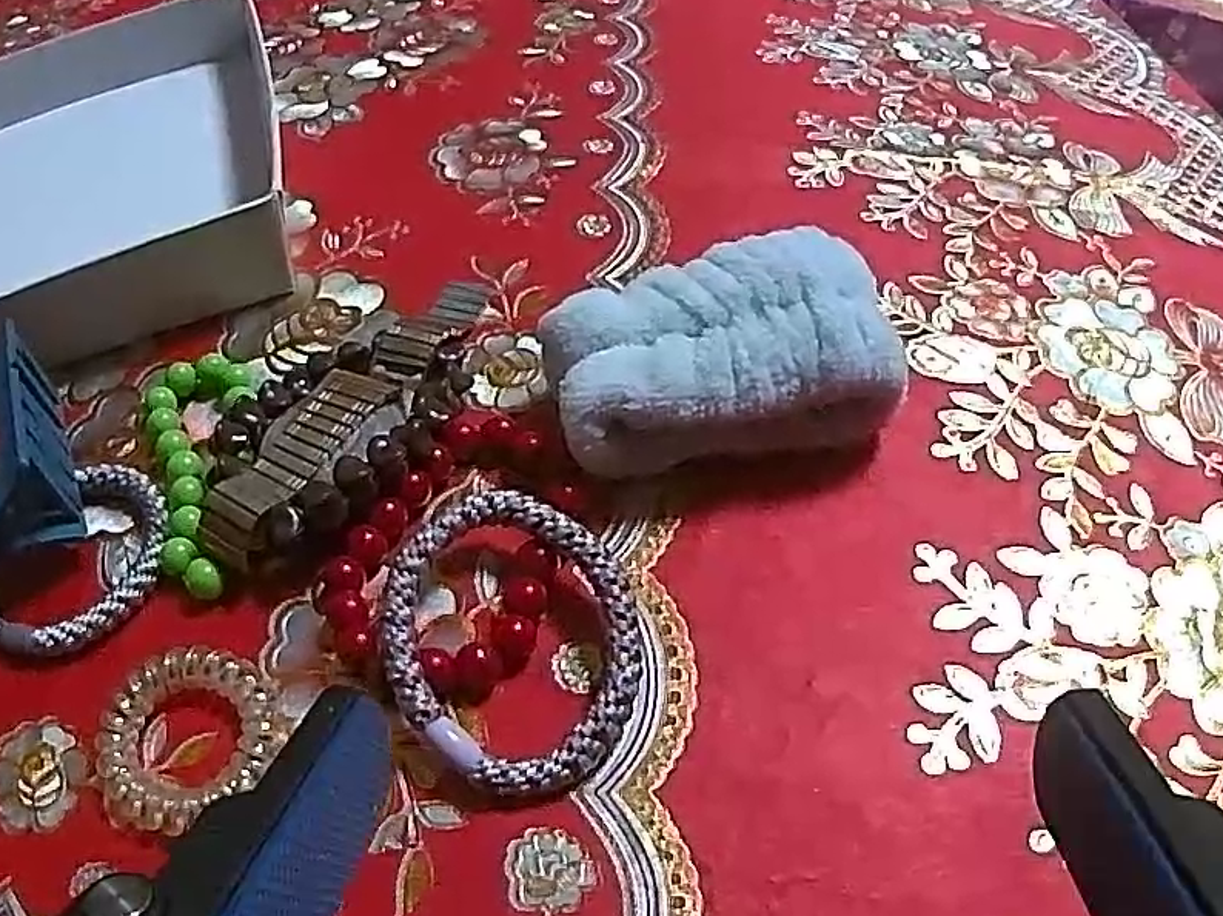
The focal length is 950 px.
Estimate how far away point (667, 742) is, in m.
0.183
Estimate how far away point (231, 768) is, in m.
0.163
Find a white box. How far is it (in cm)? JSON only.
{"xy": [85, 188], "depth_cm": 30.5}
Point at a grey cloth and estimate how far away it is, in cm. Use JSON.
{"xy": [761, 348], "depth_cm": 21.4}
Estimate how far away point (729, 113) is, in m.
0.354
